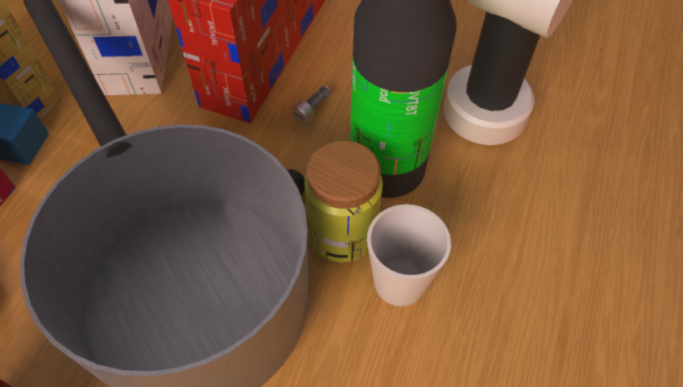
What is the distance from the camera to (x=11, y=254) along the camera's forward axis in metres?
0.55

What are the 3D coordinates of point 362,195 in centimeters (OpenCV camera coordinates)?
(1.6, 0.2, 46.0)

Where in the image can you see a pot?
(165, 248)

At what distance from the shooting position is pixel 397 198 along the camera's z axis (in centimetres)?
58.4

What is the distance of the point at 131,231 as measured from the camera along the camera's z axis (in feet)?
1.83

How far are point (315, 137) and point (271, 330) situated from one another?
0.26 metres

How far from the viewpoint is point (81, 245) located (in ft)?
1.65

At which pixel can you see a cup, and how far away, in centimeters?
(406, 251), 53.4 centimeters

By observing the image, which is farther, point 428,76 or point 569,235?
point 569,235

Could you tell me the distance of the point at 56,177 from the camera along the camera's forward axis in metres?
0.59

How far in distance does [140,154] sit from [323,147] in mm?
151

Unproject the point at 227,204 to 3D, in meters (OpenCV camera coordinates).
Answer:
(-0.107, 0.010, 0.572)

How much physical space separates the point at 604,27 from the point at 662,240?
0.28 m

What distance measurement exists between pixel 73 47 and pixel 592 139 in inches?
19.72

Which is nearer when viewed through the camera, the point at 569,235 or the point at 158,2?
the point at 569,235

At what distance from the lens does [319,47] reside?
2.271 feet

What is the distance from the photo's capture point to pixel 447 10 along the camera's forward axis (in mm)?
425

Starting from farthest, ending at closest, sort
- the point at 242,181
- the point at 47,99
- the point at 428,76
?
1. the point at 47,99
2. the point at 242,181
3. the point at 428,76

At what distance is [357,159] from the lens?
18.78 inches
